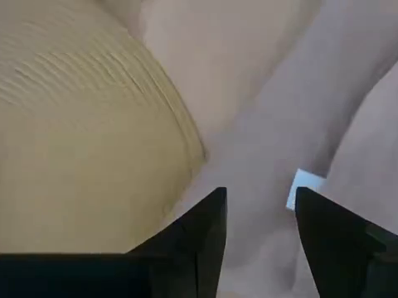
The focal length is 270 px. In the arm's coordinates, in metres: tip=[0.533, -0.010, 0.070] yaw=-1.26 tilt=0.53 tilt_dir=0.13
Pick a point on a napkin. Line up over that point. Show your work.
Napkin: at (367, 108)
Where the gripper would land: (241, 195)
Gap right in the picture: about 0.082 m
Gap up in the picture: about 0.058 m
Picture right, in the arm's axes = (cos(yaw), sin(yaw)) = (cos(-1.26), sin(-1.26)) = (0.306, -0.952)
Picture up, in the arm's axes = (-sin(yaw), cos(yaw)) = (0.952, 0.306)
Move = gap right * picture right + gap up * picture up = 0.082 * (0.306, -0.952) + 0.058 * (0.952, 0.306) = (0.080, -0.060) m
Target = tip + move = (0.533, -0.010) + (0.080, -0.060) = (0.613, -0.070) m
Length of the move = sqrt(0.080^2 + (-0.060)^2) = 0.100 m
Lined up to begin with (within 0.02 m)? 0.100 >= 0.02, so no
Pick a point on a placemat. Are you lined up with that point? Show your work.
Placemat: at (68, 116)
Where the gripper would land: (241, 195)
Gap right in the picture: about -0.110 m
Gap up in the picture: about 0.050 m
Picture right, in the arm's axes = (cos(yaw), sin(yaw)) = (cos(-1.26), sin(-1.26)) = (0.306, -0.952)
Picture up, in the arm's axes = (-sin(yaw), cos(yaw)) = (0.952, 0.306)
Move = gap right * picture right + gap up * picture up = -0.110 * (0.306, -0.952) + 0.050 * (0.952, 0.306) = (0.014, 0.120) m
Target = tip + move = (0.533, -0.010) + (0.014, 0.120) = (0.547, 0.110) m
Length of the move = sqrt(0.014^2 + 0.120^2) = 0.121 m
Lined up (within 0.02 m)? 0.121 >= 0.02, so no
